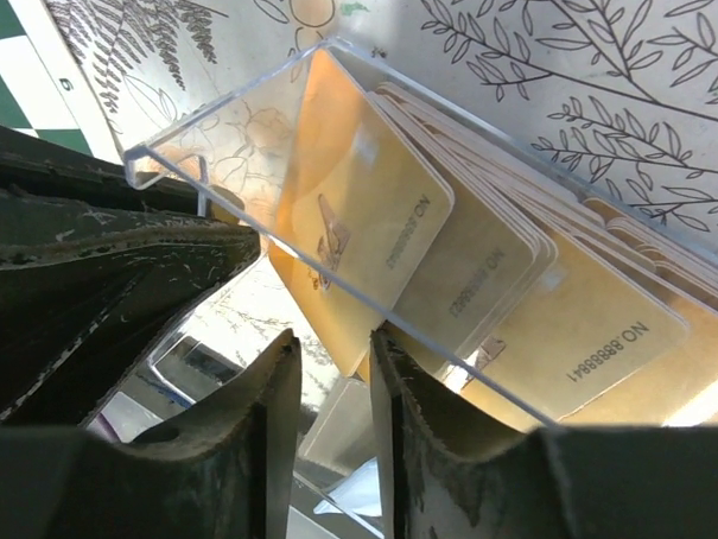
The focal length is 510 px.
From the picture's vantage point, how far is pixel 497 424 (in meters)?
0.082

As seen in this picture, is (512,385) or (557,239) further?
(512,385)

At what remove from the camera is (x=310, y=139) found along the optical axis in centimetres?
13.7

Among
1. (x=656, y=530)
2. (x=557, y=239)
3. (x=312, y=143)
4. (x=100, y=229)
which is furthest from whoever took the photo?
(x=312, y=143)

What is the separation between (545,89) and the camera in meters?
0.110

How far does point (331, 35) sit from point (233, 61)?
3.6cm

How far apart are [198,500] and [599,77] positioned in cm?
10.3

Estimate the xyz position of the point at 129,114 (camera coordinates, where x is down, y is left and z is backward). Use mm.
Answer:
(-57, 84, -185)

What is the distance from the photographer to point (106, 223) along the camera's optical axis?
95 mm

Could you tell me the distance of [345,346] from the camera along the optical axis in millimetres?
157

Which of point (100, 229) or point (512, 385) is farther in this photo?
point (512, 385)

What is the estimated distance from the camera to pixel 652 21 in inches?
3.69

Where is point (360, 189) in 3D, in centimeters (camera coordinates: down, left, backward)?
(-2.0, 0.0, -13.0)

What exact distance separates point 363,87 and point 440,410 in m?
0.080

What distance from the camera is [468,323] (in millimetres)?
129

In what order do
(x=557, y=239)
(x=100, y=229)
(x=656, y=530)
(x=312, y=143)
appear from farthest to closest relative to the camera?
(x=312, y=143) → (x=557, y=239) → (x=100, y=229) → (x=656, y=530)

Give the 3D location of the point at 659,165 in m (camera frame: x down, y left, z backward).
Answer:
(-0.021, -0.062, -0.108)

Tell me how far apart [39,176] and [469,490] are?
9.5cm

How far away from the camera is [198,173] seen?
0.114 m

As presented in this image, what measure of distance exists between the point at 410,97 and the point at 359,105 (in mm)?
12

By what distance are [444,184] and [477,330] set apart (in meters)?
0.038

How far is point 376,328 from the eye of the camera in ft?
0.487
